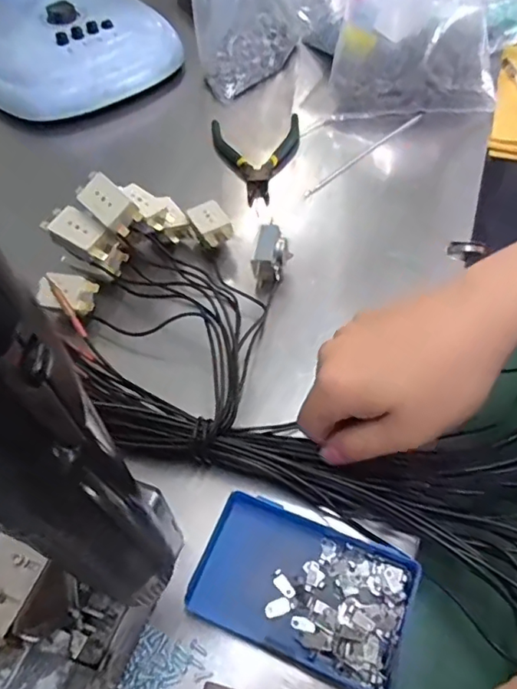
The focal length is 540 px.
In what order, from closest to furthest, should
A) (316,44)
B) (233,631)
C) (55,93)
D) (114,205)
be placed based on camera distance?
(233,631) → (114,205) → (55,93) → (316,44)

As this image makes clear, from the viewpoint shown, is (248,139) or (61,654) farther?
(248,139)

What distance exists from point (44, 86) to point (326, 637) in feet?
1.909

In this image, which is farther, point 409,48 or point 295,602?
point 409,48

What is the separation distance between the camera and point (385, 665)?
269 millimetres

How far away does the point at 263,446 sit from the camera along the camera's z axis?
336mm

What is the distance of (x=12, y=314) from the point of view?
97 millimetres

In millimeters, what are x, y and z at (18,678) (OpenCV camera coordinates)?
(-95, 132, 212)

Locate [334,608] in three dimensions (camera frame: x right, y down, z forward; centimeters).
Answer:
(4.1, 14.3, 28.8)

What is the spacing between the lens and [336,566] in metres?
0.302

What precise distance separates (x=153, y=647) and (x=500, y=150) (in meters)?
0.558

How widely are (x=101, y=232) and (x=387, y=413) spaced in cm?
25.5

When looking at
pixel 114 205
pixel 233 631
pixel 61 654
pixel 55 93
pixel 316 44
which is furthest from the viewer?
pixel 316 44

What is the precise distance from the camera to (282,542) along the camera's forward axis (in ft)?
1.019

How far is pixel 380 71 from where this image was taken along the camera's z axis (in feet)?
1.930

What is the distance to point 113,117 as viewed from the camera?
629 millimetres

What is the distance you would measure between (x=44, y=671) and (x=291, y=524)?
0.148m

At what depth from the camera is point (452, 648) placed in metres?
0.299

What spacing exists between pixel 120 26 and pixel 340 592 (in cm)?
62.7

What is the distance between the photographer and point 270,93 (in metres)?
0.648

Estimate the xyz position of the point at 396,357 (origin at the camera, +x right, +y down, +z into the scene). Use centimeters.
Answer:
(7.3, 0.7, 28.5)

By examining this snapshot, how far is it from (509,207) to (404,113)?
0.160 meters

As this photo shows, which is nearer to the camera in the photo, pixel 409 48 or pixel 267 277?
pixel 267 277
